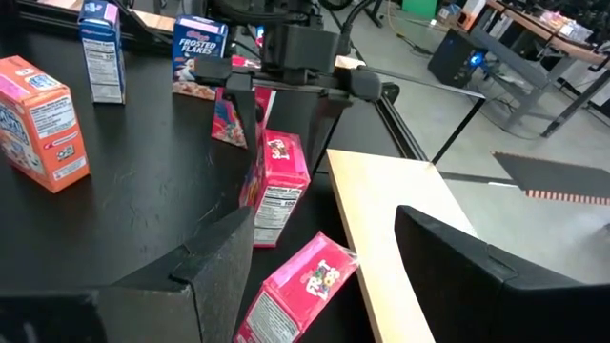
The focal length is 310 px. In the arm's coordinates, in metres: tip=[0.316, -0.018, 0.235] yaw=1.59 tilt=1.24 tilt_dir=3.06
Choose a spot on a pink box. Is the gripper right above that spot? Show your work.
Pink box: at (299, 289)
Where the gripper would land: below the image
Offset right in the image ≈ 0.018 m
Offset up in the image ≈ 0.039 m
Image right, in the arm's axes = (cos(yaw), sin(yaw)) = (cos(1.59), sin(1.59)) = (-0.019, 1.000)
Image up, in the arm's axes = (-sin(yaw), cos(yaw)) = (-1.000, -0.019)
Move = offset right × image right + offset up × image up = 0.018 × (-0.019, 1.000) + 0.039 × (-1.000, -0.019) = (-0.039, 0.017) m
Target = tip + move = (0.316, -0.018) + (-0.039, 0.017) = (0.277, -0.001) m
Length of the move = √((-0.039)² + 0.017²) = 0.043 m
Lined up (within 0.02 m)? 0.043 ≥ 0.02, so no
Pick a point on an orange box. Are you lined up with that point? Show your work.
Orange box: at (41, 137)
Where the gripper would land: below the image
Offset right in the image ≈ -0.228 m
Offset up in the image ≈ 0.170 m
Image right, in the arm's axes = (cos(yaw), sin(yaw)) = (cos(1.59), sin(1.59)) = (-0.019, 1.000)
Image up, in the arm's axes = (-sin(yaw), cos(yaw)) = (-1.000, -0.019)
Move = offset right × image right + offset up × image up = -0.228 × (-0.019, 1.000) + 0.170 × (-1.000, -0.019) = (-0.166, -0.231) m
Target = tip + move = (0.316, -0.018) + (-0.166, -0.231) = (0.150, -0.249) m
Length of the move = √((-0.166)² + (-0.231)²) = 0.284 m
Lined up (within 0.02 m)? 0.284 ≥ 0.02, so no
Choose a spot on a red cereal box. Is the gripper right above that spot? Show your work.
Red cereal box: at (227, 131)
Where the gripper would land: below the image
Offset right in the image ≈ -0.075 m
Offset up in the image ≈ 0.321 m
Image right, in the arm's axes = (cos(yaw), sin(yaw)) = (cos(1.59), sin(1.59)) = (-0.019, 1.000)
Image up, in the arm's axes = (-sin(yaw), cos(yaw)) = (-1.000, -0.019)
Move = offset right × image right + offset up × image up = -0.075 × (-0.019, 1.000) + 0.321 × (-1.000, -0.019) = (-0.320, -0.081) m
Target = tip + move = (0.316, -0.018) + (-0.320, -0.081) = (-0.004, -0.099) m
Length of the move = √((-0.320)² + (-0.081)²) = 0.330 m
Lined up (within 0.02 m)? 0.330 ≥ 0.02, so no
